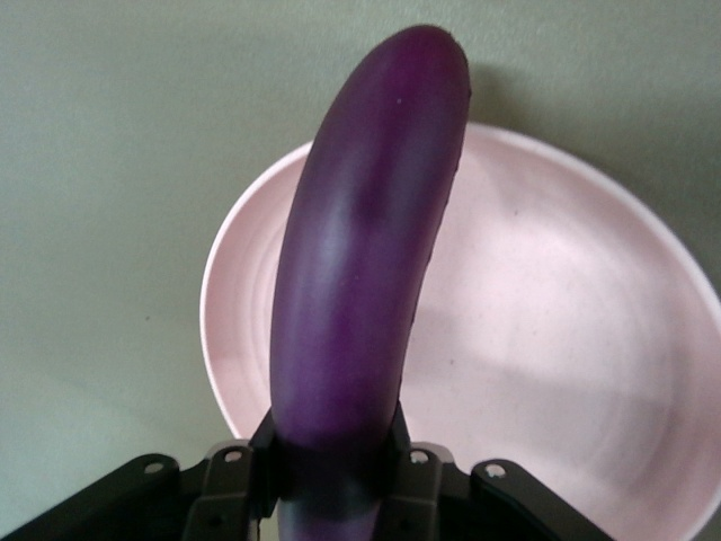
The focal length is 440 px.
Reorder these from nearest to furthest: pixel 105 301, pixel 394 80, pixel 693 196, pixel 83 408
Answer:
pixel 394 80 → pixel 693 196 → pixel 105 301 → pixel 83 408

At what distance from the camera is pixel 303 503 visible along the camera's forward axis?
4.84 inches

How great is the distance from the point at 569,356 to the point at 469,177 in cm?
7.5

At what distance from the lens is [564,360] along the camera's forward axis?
159mm

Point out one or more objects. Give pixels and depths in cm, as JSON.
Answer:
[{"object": "purple eggplant", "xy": [361, 259], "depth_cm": 9.5}, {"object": "pale pink plate", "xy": [563, 338], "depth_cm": 15.7}]

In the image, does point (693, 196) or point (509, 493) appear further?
point (693, 196)

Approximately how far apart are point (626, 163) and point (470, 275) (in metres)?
0.06

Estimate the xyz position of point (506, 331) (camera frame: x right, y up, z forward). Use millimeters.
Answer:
(54, -21, 164)

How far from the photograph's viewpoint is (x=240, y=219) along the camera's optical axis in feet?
0.55

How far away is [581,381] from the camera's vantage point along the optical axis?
15.9cm

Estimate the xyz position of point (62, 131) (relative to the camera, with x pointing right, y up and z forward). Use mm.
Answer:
(-156, 75, 224)

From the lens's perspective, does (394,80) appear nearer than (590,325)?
Yes

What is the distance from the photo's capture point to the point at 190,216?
21.1 cm

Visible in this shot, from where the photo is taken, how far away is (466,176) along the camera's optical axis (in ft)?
0.48

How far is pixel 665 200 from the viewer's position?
0.14m

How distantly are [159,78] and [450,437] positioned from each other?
202 mm

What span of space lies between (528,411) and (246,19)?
0.617ft

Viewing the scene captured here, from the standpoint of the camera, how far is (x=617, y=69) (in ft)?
0.42
